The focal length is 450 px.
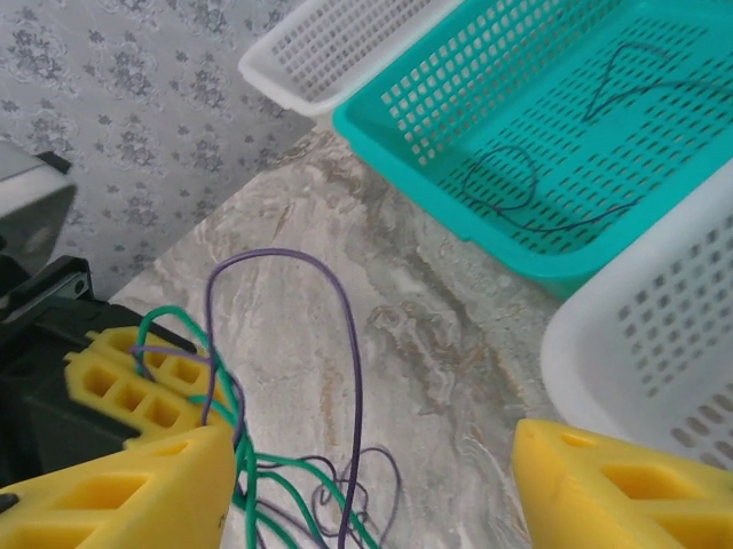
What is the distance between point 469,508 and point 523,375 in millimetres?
88

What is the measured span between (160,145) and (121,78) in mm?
86

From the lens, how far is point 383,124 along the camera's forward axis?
38.1 centimetres

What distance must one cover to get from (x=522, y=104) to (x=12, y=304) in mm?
415

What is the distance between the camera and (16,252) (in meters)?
0.141

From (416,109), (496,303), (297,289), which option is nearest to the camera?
(496,303)

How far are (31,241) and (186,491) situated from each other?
0.118 meters

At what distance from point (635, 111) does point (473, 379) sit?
10.09 inches

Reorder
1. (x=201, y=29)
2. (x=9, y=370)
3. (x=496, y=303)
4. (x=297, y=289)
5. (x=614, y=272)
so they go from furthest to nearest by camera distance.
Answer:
(x=201, y=29), (x=297, y=289), (x=496, y=303), (x=614, y=272), (x=9, y=370)

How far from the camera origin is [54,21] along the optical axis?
448mm

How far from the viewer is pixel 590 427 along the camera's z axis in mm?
164

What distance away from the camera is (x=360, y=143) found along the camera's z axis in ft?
1.067

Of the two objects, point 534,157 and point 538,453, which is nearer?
point 538,453

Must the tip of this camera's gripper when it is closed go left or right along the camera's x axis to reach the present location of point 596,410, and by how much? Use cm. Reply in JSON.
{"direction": "right", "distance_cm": 8.5}

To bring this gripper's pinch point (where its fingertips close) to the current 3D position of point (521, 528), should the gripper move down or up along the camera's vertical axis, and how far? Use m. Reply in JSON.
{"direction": "down", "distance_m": 0.105}

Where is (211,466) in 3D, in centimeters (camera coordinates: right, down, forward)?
(-2.9, 3.6, 8.3)

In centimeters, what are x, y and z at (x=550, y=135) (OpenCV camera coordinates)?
(15.8, -12.1, 38.5)

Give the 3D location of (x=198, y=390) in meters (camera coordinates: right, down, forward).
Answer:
(-0.065, 0.044, 0.170)

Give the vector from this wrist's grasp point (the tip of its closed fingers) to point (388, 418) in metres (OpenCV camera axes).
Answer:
(0.014, 0.065, 0.221)

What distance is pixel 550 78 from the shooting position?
16.61 inches

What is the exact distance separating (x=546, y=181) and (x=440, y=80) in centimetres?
12.7

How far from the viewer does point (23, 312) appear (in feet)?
0.549

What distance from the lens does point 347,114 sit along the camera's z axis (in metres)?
0.359

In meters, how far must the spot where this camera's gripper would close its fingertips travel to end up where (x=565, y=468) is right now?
0.038

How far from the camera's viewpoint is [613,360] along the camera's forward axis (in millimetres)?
200

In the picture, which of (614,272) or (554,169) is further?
(554,169)

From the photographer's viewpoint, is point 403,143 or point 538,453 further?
point 403,143
